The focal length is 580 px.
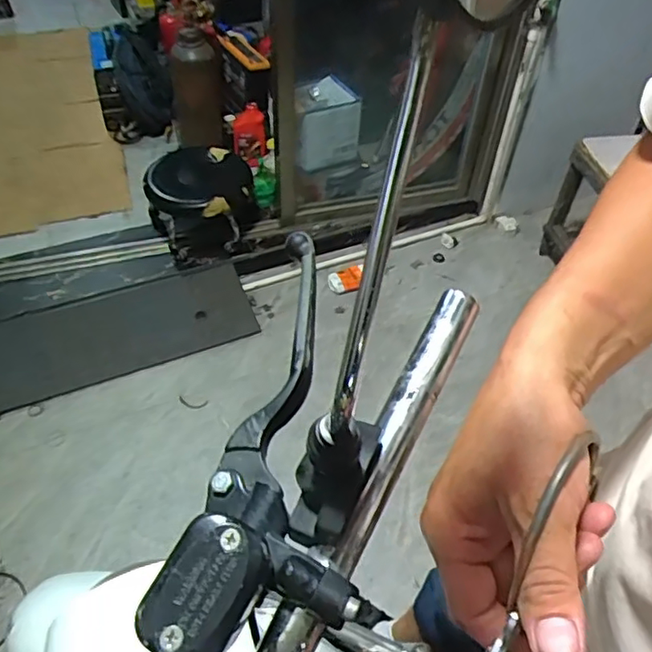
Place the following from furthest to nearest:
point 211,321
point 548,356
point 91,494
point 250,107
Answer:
point 250,107 → point 211,321 → point 91,494 → point 548,356

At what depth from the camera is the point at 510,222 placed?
2.00 m

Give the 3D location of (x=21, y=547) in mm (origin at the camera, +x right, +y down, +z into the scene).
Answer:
(-644, 468, 1236)

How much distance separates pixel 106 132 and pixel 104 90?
0.490ft

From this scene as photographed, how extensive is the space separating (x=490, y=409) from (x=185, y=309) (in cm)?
146.2

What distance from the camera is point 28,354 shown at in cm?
155.3

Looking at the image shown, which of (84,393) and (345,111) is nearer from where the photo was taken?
(84,393)

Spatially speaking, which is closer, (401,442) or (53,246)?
(401,442)

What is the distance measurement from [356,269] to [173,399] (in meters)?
0.69

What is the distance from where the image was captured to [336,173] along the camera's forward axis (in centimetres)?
187.1

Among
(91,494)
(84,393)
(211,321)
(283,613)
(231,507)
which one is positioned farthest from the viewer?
(211,321)

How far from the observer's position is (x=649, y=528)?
29.1cm

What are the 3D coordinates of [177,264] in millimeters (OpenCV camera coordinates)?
(-444, -184, 1753)

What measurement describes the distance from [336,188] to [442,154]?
36.9cm

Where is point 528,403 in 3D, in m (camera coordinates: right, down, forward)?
(0.098, 0.037, 0.281)

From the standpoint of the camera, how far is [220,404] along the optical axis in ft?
4.92

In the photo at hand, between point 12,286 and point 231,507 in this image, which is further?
point 12,286

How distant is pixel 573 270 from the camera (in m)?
0.32

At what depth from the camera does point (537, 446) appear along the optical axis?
0.27 m

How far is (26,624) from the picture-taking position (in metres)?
0.74

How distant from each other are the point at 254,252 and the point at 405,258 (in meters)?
0.50

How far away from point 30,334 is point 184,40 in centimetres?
101.0

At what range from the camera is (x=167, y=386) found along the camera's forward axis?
154.0cm
